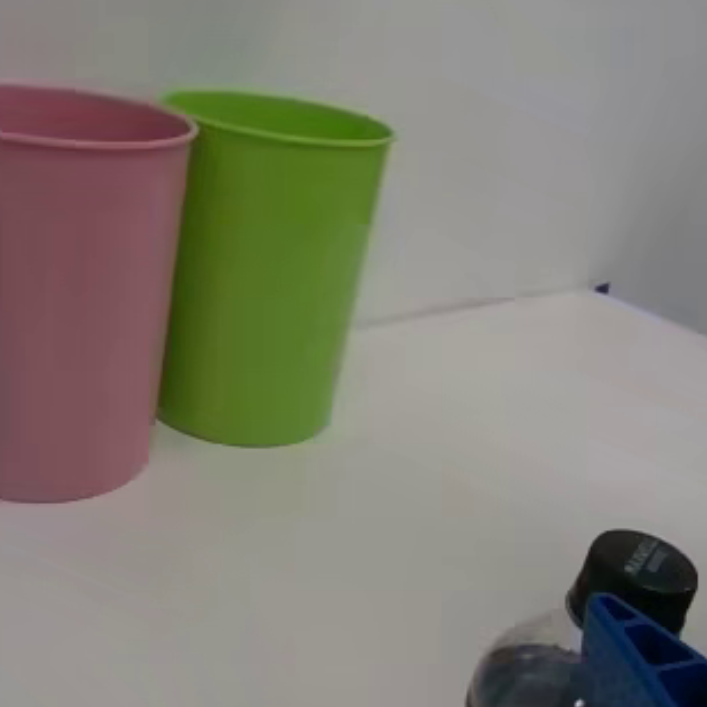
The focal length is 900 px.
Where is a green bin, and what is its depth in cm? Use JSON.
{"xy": [275, 220], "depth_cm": 56.9}
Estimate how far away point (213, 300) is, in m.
0.599
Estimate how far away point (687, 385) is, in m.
0.871
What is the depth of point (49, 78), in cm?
59.2
